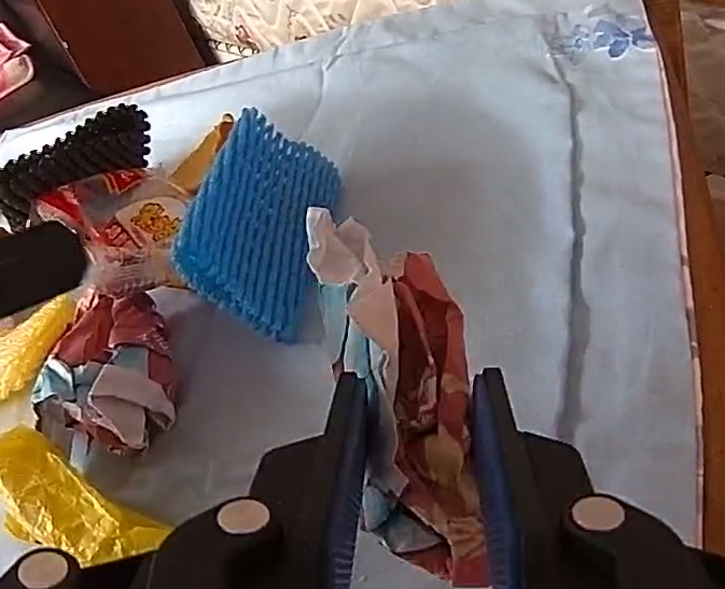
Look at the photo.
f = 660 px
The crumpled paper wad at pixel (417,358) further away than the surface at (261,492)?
Yes.
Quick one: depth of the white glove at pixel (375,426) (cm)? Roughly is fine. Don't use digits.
Not visible.
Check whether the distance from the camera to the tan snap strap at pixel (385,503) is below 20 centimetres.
No tan snap strap visible.
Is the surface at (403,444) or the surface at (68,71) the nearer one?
The surface at (403,444).
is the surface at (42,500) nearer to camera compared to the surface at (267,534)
No.
